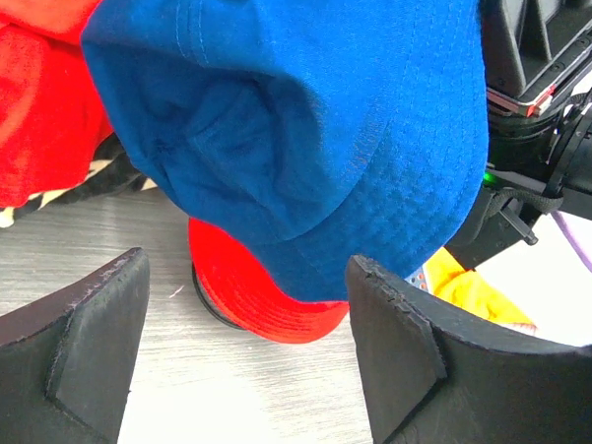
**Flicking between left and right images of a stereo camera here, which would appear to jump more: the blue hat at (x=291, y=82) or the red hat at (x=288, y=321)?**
The blue hat.

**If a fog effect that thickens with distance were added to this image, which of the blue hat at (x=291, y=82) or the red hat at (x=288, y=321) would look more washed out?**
The red hat.

